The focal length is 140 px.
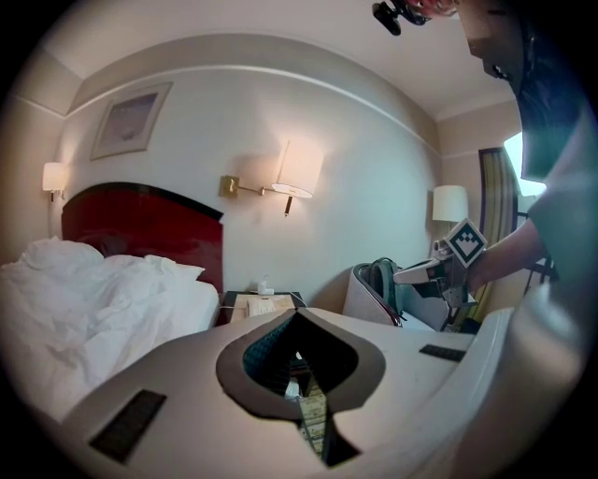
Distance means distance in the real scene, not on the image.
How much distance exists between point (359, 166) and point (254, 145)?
2.628 ft

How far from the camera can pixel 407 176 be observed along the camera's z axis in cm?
117.3

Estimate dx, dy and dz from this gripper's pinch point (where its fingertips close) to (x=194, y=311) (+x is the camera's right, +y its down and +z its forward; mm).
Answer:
(-461, 286, 414)

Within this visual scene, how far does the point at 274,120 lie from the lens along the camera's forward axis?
0.80 meters

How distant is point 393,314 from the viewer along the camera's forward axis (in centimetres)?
56.3

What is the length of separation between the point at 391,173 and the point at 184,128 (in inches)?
67.25

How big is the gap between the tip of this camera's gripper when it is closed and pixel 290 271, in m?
0.91

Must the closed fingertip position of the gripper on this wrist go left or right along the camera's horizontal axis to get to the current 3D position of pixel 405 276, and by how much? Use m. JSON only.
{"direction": "right", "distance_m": 0.214}

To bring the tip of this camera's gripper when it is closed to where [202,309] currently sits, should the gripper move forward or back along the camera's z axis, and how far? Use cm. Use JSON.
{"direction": "forward", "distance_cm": 46.2}

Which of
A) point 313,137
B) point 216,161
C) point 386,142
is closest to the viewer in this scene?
point 216,161

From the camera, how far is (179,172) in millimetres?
710

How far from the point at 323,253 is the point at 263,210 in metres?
0.52

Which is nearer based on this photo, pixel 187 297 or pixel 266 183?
pixel 187 297

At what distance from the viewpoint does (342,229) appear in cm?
104.8

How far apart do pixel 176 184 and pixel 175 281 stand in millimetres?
596

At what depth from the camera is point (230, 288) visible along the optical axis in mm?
907

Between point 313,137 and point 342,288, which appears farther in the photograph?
point 342,288

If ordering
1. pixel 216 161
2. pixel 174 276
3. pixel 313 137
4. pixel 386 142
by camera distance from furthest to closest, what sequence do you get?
1. pixel 386 142
2. pixel 313 137
3. pixel 216 161
4. pixel 174 276

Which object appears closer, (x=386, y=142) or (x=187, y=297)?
(x=187, y=297)

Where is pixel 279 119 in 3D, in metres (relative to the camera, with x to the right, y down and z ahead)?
(-0.100, -0.809, 0.811)

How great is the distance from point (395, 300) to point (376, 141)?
133.8cm

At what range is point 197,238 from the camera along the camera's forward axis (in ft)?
2.58

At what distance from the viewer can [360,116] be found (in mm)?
951

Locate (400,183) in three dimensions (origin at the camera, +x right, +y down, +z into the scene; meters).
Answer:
(1.037, -0.517, 1.153)

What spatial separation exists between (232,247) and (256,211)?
0.912 ft

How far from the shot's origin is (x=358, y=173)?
1.02 metres

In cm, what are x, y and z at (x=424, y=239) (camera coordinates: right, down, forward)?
(161.1, 3.1, 139.1)
